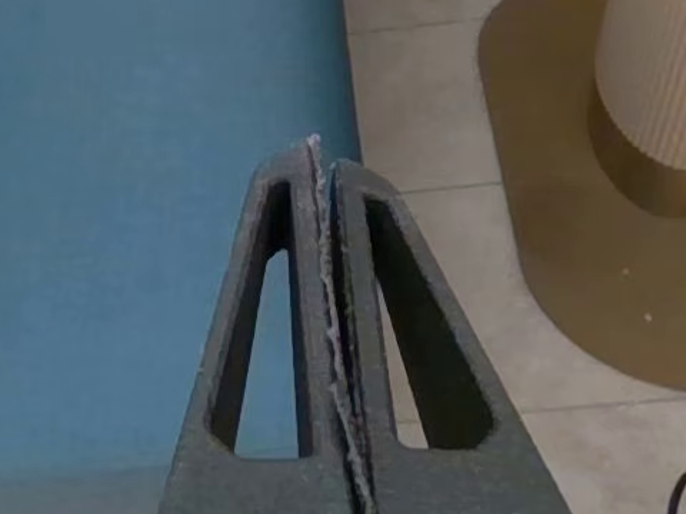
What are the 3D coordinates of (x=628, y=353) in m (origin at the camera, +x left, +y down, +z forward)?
(-0.318, 0.107, 1.106)

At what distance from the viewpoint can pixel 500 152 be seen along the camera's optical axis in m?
1.290

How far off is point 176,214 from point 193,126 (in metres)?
0.086

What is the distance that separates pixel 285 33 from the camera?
76.6cm

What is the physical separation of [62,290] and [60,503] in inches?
5.62

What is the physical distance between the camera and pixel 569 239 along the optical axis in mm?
1198

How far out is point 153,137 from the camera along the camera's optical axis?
0.711 m

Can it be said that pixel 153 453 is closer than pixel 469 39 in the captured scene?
Yes

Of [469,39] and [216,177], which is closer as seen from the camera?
[216,177]

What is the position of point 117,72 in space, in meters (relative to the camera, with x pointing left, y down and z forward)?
(0.188, -0.155, 0.757)

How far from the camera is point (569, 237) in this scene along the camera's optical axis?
1201 mm

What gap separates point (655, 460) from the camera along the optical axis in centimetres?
103.8

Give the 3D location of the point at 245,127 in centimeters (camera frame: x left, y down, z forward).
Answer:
(7.7, -10.0, 71.4)

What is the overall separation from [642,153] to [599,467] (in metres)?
0.381

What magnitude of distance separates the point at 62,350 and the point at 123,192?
0.136 metres

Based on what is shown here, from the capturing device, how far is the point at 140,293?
0.630 m

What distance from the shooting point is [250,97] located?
0.732m

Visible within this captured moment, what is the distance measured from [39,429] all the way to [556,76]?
0.999 metres

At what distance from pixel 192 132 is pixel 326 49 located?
0.136 meters

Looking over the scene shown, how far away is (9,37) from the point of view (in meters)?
0.794
